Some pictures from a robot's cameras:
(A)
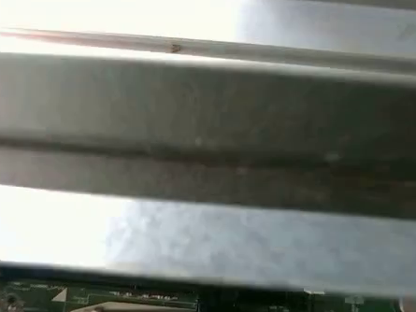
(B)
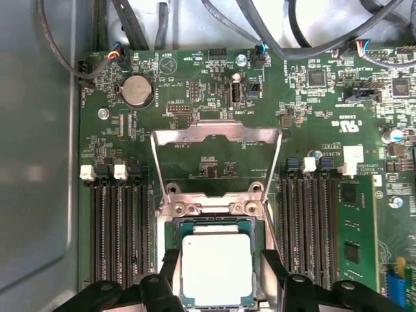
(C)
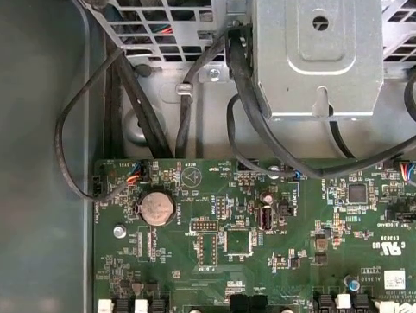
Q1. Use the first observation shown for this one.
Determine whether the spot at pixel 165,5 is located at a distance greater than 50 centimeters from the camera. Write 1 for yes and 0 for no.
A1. 0

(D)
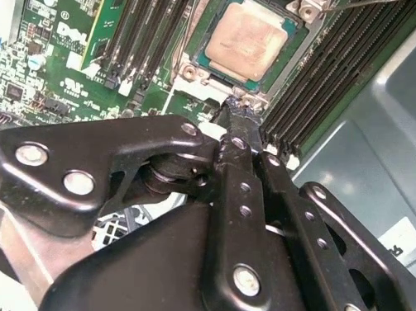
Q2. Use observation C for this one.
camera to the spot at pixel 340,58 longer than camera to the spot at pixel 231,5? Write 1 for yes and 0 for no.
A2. 0

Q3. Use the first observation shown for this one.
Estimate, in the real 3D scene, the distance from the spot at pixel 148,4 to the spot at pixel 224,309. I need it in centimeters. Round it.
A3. The distance from the spot at pixel 148,4 to the spot at pixel 224,309 is 17 centimeters.

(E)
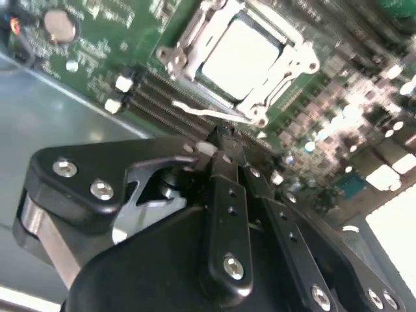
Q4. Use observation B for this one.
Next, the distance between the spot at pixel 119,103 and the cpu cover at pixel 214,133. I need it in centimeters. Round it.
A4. From the spot at pixel 119,103 to the cpu cover at pixel 214,133 it is 7 centimeters.

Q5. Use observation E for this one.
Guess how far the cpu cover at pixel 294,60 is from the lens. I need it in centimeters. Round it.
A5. The estimated depth of the cpu cover at pixel 294,60 from the camera is 18 centimeters.

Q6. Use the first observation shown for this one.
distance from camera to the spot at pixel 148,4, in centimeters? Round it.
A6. Measured from the camera, the spot at pixel 148,4 is 21 centimeters away.

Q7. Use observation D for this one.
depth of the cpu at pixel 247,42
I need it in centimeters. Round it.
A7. The depth of the cpu at pixel 247,42 is 20 centimeters.

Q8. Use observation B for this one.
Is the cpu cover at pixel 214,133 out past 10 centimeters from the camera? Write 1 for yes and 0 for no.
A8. 1

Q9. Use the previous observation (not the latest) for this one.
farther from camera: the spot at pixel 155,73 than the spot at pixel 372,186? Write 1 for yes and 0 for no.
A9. 1

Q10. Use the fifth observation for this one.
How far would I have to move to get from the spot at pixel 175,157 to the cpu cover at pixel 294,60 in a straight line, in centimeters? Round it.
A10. The distance separating the spot at pixel 175,157 and the cpu cover at pixel 294,60 is roughly 13 centimeters.

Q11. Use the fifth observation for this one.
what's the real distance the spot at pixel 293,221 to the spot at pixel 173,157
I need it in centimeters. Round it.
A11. The direct distance between the spot at pixel 293,221 and the spot at pixel 173,157 works out to 5 centimeters.

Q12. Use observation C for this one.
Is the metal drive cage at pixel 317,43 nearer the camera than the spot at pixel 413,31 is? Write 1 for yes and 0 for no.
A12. 1

